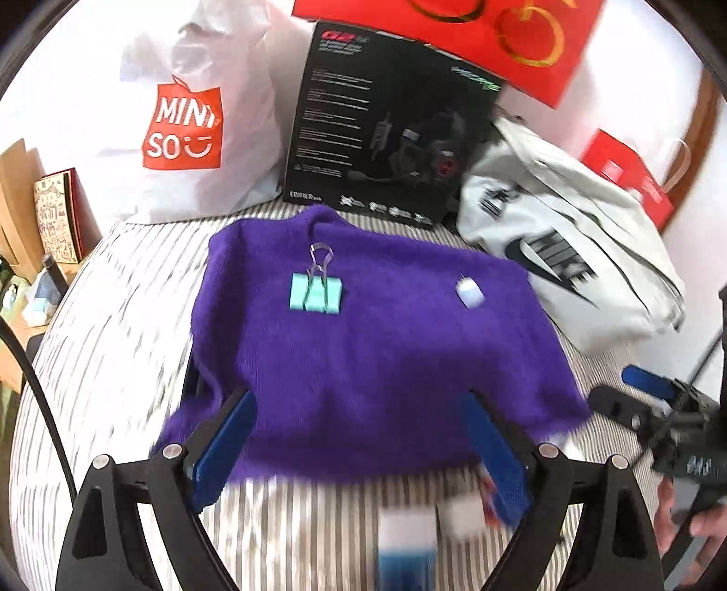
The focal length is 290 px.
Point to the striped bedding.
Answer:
(114, 326)

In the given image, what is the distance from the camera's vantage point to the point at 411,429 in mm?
190

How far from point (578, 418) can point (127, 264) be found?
0.47 meters

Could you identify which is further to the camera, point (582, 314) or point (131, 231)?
point (582, 314)

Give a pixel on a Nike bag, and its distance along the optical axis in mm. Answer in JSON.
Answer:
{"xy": [563, 252], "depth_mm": 281}

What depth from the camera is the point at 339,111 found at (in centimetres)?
25.7

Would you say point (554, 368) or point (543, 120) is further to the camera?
point (543, 120)

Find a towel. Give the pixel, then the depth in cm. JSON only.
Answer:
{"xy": [373, 363], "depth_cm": 22.0}

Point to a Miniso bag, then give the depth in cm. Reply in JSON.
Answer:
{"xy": [188, 127], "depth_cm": 17.8}

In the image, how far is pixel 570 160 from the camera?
0.817 ft

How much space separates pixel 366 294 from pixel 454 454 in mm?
160

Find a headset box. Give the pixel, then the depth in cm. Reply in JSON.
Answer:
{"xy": [388, 127], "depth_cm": 27.3}

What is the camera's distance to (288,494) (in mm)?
144

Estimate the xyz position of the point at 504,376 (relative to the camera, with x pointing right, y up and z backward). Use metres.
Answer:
(0.138, -0.076, -0.244)

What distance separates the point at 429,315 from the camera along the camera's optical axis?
268mm

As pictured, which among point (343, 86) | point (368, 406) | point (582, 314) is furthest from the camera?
point (582, 314)

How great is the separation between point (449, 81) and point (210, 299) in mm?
307

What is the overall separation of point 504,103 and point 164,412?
20.39 inches

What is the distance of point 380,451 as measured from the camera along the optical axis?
17.4 cm

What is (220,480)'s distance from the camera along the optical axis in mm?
66

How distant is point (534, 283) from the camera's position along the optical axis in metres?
0.32

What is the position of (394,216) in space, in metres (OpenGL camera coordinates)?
(0.040, 0.105, -0.366)

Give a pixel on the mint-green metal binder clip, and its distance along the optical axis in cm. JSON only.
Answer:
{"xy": [316, 292], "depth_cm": 23.6}
